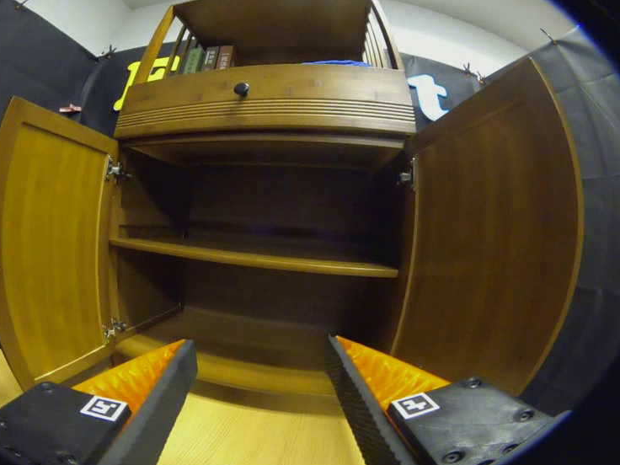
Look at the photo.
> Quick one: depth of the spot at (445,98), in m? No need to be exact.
1.23 m.
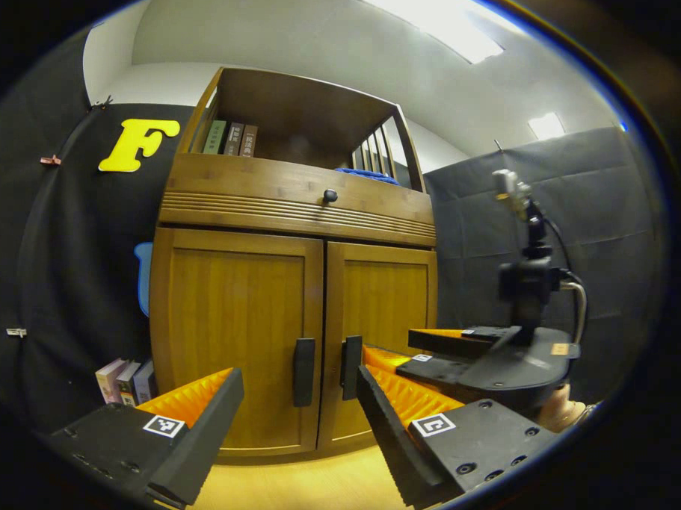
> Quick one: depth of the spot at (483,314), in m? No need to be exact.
1.07 m.
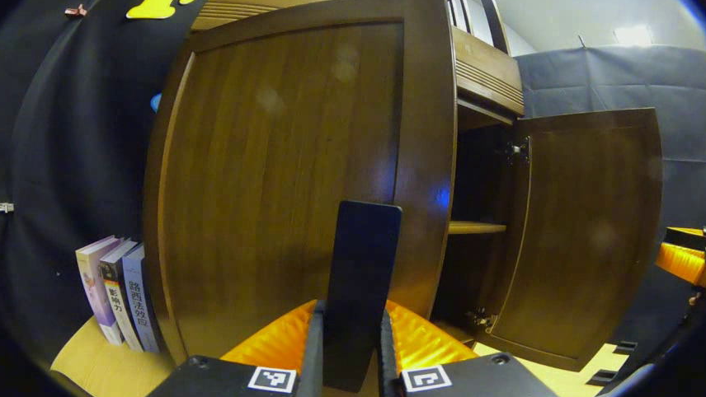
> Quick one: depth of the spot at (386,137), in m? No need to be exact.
0.15 m.
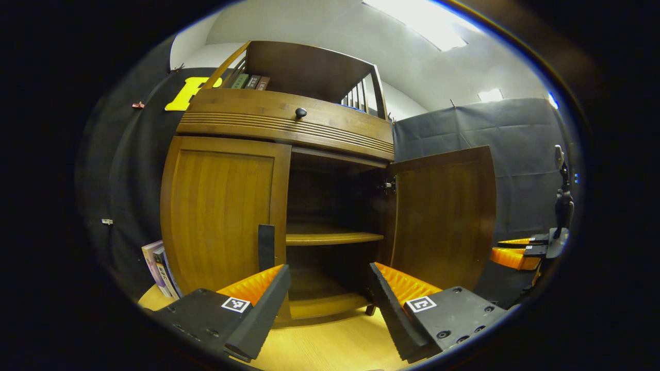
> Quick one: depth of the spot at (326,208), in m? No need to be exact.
0.75 m.
